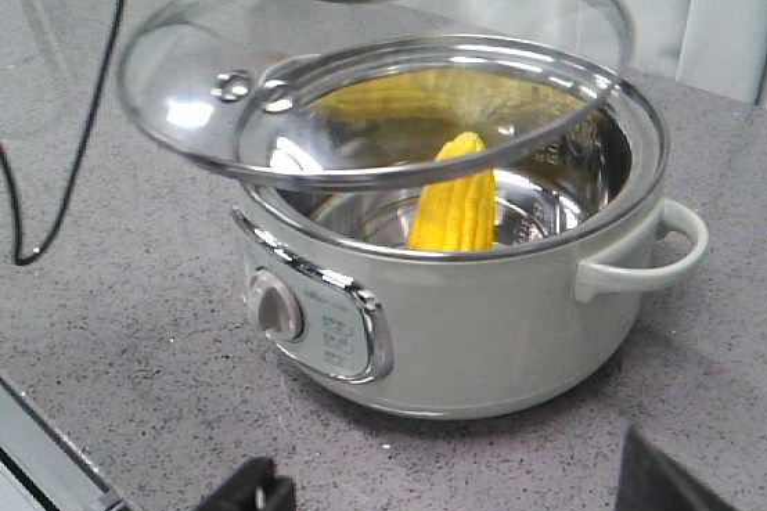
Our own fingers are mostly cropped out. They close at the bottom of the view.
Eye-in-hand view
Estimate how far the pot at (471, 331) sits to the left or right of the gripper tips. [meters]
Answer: 0.011m to the right
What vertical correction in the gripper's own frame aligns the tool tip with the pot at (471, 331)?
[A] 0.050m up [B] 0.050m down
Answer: [B] 0.050m down
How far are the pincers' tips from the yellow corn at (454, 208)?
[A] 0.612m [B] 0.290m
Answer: [B] 0.290m
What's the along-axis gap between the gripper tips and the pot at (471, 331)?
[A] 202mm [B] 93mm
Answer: [A] 202mm
